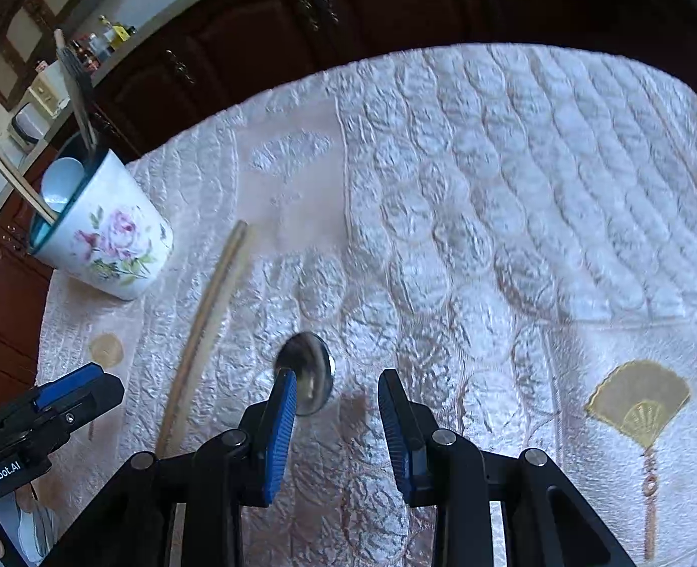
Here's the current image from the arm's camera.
Depth to the surface at (492, 491), please. A rough figure will do.

I'd estimate 6cm.

The surface at (129, 414) vs the surface at (309, 437), which is nearer the lens?

The surface at (309, 437).

Compute the depth of the surface at (489, 358) in camera coordinates. A rough figure will do.

Close to 13cm.

Work out how much farther the surface at (325, 192) lies from the camera than the surface at (546, 382) does. A rough figure will do.

Approximately 10cm.

How far away from the viewer does the surface at (501, 395) sit? A rough figure will do.

Close to 12cm.

how far is it the surface at (492, 491) to the surface at (501, 395)
A rough figure will do.

I'd say 6cm.

Distance between the surface at (129, 414) and the surface at (309, 437) please
A rough figure will do.

roughly 15cm

